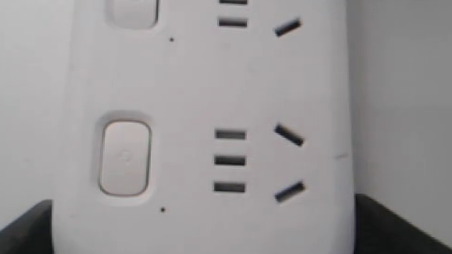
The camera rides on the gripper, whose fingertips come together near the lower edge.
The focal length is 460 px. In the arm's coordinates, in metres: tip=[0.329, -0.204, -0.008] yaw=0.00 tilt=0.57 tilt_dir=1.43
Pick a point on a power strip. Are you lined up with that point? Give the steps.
Power strip: pixel (208, 92)
Spot straight below the gripper: (203, 249)
Offset right in the picture ≈ -0.001 m
Offset up in the picture ≈ 0.037 m
Picture right, in the arm's axes = (cos(yaw), sin(yaw)) = (cos(0.00), sin(0.00)) = (1.000, 0.000)
Picture up, in the arm's axes = (-sin(yaw), cos(yaw)) = (0.000, 1.000)
Move = offset right · picture right + offset up · picture up = -0.001 · (1.000, 0.000) + 0.037 · (0.000, 1.000) = (-0.001, 0.037) m
Target = tip + move = (0.329, -0.204) + (-0.001, 0.037) = (0.328, -0.167) m
Length of the move = √((-0.001)² + 0.037²) = 0.037 m
Lined up (within 0.02 m)? 0.037 ≥ 0.02, so no
